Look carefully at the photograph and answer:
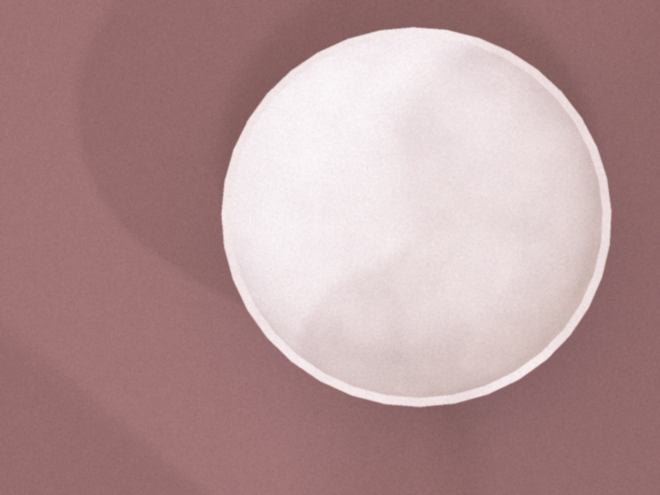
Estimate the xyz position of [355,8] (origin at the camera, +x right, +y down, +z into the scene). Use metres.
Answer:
(0.010, -0.091, 0.718)

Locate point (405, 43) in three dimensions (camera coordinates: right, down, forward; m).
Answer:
(0.027, -0.074, 0.683)

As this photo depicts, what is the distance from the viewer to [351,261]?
693 mm

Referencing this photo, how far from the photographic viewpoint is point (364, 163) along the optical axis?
0.701 m

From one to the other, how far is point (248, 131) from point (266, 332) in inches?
2.87

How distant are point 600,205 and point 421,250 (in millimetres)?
69

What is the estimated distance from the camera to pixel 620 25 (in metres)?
0.716

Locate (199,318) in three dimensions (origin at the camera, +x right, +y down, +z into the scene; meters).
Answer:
(-0.048, 0.026, 0.692)

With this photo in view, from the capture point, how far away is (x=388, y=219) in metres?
0.696

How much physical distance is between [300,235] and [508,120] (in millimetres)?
88

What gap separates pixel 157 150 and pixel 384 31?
9.8cm

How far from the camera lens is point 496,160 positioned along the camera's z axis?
2.293ft

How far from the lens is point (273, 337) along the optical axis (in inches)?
25.80

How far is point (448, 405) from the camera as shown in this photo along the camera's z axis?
0.685m

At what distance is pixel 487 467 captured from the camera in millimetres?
680

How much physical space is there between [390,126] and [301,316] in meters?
0.081

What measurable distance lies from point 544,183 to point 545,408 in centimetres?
8.2

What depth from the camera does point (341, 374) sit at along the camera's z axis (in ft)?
2.176
